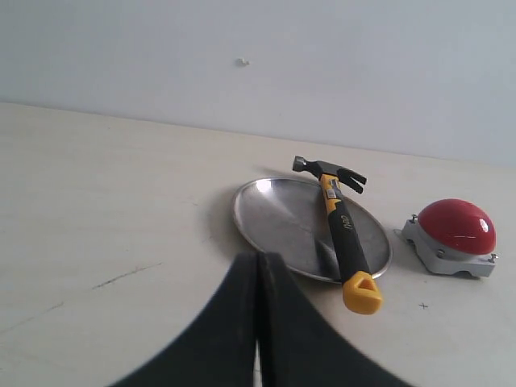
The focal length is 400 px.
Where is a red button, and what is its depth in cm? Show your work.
Pixel: (454, 222)
Edges: (450, 246), (467, 202)
Size in pixels = √((467 − 450)² + (246 − 202)²) = 47 px
Real size ≈ 6.2 cm
Distance = focal length × real size ÷ size in pixels = 400 × 6.2 ÷ 47 = 52.8 cm
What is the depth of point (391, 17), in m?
0.658
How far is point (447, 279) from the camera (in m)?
0.482
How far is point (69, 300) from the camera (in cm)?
33.5
